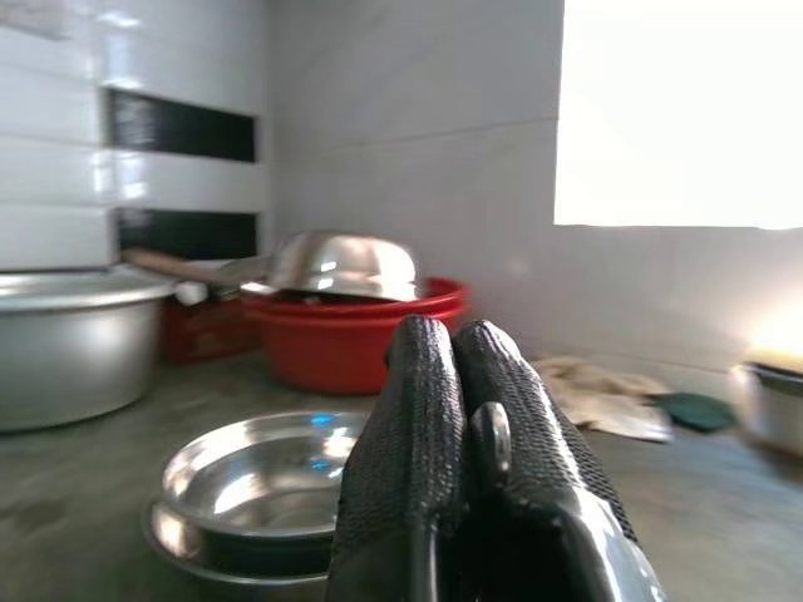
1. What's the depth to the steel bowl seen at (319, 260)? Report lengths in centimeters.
59.1cm
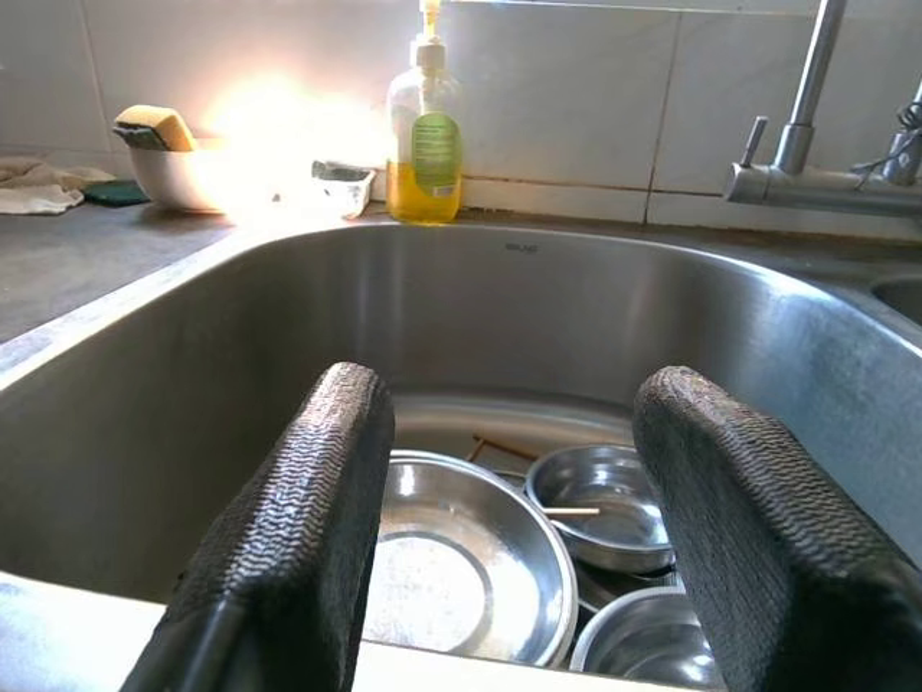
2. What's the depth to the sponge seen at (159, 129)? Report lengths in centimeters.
48.3cm
